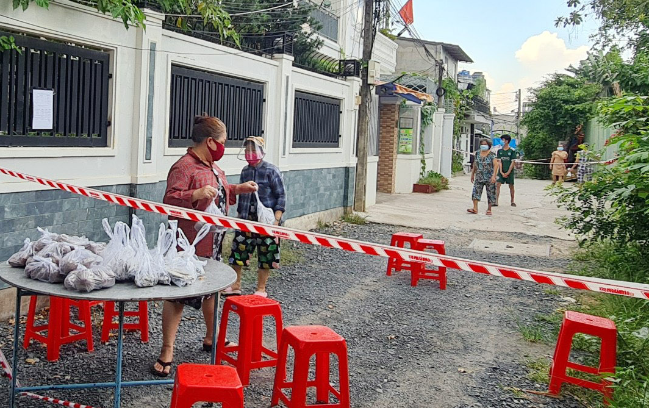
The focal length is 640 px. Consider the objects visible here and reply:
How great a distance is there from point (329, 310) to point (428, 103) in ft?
45.9

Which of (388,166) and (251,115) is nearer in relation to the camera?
(251,115)

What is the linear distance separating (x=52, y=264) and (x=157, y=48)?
4.01 meters

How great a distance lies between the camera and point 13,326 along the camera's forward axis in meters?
5.23

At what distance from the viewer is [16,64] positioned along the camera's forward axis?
16.9 ft

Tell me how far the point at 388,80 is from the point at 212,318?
16.4 meters

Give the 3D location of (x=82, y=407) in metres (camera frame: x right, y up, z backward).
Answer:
(-1.33, -1.11, -3.47)

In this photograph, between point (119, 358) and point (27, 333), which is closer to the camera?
point (119, 358)

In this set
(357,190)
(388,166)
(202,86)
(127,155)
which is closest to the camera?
(127,155)

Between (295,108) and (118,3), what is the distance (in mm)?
5703

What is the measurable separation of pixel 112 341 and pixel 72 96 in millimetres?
2382

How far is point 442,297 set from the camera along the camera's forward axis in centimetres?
757

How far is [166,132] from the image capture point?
716cm

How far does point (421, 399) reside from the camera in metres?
4.62

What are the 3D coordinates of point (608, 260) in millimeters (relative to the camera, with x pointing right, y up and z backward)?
(3384, -654, -8340)

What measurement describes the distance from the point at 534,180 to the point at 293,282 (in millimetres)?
23296

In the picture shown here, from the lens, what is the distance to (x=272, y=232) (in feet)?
11.5

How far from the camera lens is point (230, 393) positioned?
3.13m

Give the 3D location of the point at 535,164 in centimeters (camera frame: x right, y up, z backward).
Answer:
(933, 187, -3016)

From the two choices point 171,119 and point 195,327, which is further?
point 171,119

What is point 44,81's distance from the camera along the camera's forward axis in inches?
215

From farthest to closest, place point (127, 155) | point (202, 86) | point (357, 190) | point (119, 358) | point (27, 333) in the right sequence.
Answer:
point (357, 190) → point (202, 86) → point (127, 155) → point (27, 333) → point (119, 358)

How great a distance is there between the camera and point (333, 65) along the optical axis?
45.7 feet
